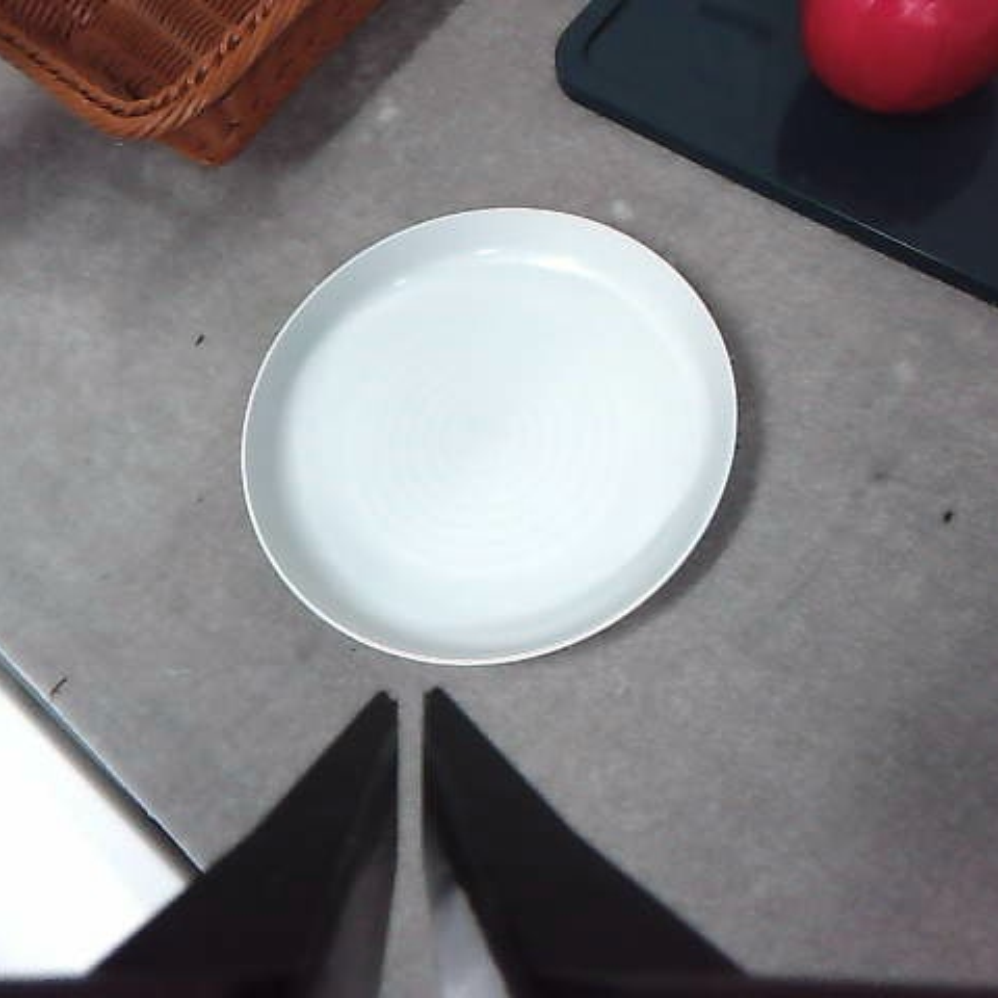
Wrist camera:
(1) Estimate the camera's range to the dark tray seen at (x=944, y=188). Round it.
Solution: Depth: 35 cm.
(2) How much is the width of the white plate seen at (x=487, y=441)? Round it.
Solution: Just about 19 cm.
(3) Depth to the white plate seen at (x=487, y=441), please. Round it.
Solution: I'd estimate 36 cm.
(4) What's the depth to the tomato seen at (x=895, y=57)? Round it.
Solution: It's 32 cm away.
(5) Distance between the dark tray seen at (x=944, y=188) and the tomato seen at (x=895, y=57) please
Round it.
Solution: Straight line: 5 cm.
